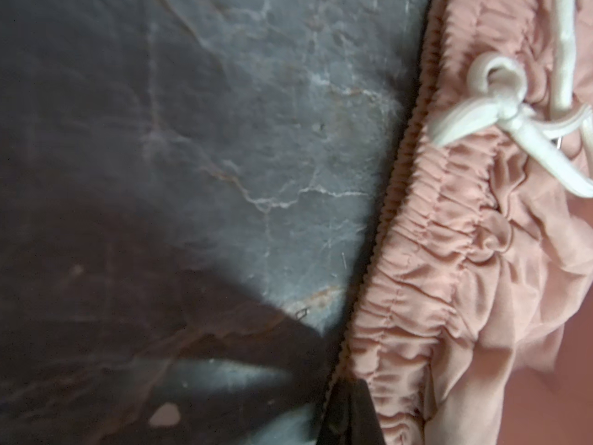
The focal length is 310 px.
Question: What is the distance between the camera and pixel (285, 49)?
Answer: Roughly 0.073 m.

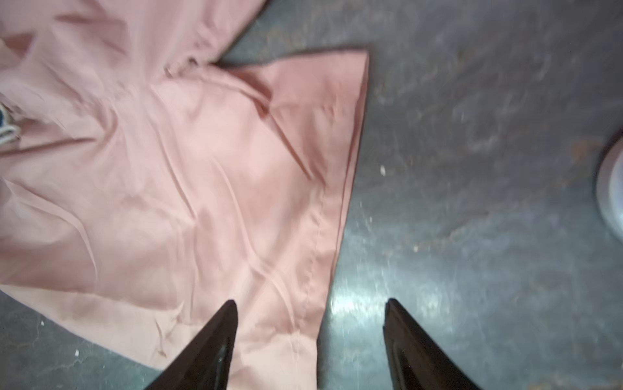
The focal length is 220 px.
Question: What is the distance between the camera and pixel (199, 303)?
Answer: Roughly 0.234 m.

